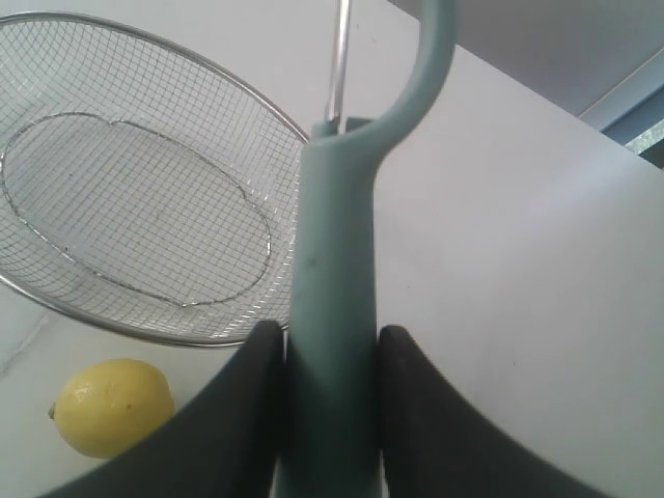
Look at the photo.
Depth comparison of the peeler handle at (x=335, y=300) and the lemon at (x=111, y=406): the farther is the lemon.
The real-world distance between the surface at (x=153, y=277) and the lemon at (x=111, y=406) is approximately 109 mm.
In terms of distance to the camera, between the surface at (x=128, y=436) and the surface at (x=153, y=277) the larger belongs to the surface at (x=153, y=277).
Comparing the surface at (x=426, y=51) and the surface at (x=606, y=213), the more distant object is the surface at (x=606, y=213).
